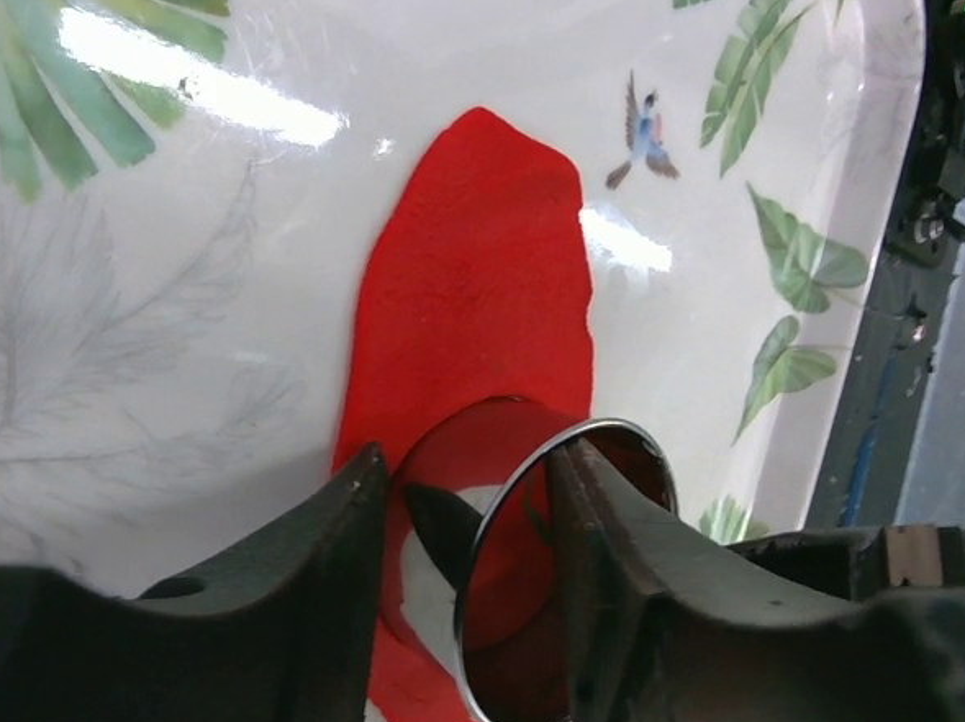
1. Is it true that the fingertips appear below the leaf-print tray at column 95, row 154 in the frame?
yes
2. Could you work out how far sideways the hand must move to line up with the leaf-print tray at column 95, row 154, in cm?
left by 6.3
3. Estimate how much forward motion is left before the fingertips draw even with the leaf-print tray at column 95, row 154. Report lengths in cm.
2.0
